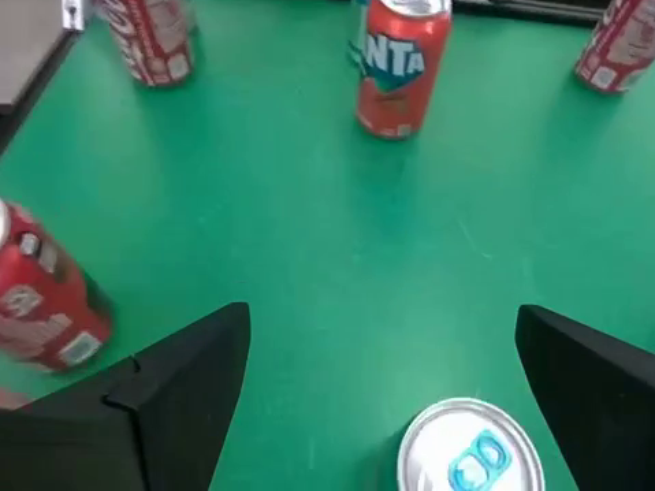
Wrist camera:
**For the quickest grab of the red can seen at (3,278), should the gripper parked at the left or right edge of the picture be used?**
Left

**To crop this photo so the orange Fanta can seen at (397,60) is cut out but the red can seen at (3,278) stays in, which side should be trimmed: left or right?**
Right

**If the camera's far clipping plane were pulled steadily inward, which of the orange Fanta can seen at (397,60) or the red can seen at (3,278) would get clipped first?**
The orange Fanta can

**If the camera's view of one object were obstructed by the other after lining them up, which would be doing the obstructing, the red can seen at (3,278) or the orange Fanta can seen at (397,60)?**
The red can

